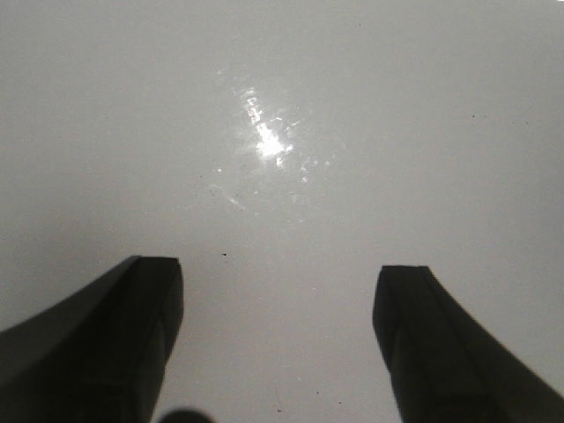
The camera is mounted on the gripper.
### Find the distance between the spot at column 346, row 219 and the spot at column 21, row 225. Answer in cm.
26.1 cm

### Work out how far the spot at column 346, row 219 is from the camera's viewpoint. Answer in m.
0.337 m

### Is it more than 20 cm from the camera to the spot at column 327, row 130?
yes

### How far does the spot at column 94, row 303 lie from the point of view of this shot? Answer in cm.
8.9 cm

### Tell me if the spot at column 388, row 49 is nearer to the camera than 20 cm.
no

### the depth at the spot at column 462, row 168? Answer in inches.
13.7 in

